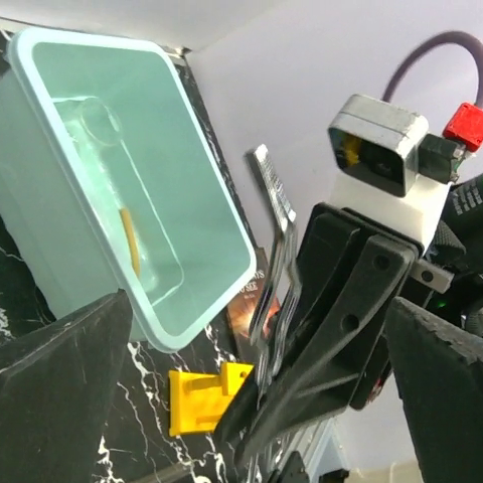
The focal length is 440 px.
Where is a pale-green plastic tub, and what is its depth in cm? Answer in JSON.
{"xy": [95, 86], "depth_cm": 49.7}
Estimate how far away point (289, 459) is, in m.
0.755
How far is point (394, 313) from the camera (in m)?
0.136
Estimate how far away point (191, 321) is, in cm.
41.4
